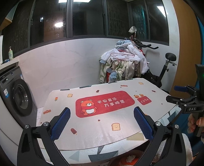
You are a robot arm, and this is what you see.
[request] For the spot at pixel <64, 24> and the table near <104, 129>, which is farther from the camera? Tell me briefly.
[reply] That would be the spot at pixel <64, 24>.
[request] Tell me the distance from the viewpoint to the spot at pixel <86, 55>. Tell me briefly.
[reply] The depth is 121.1 centimeters.
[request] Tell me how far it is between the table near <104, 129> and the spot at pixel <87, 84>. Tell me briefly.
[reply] I'd say 115.7 centimeters.
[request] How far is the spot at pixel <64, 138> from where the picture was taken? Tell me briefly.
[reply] It's about 26.8 centimeters away.
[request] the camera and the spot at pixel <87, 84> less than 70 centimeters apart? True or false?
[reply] false
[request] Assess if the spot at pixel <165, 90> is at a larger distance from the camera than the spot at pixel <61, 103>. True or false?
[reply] true
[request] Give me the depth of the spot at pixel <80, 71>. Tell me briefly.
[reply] About 126.8 centimeters from the camera.
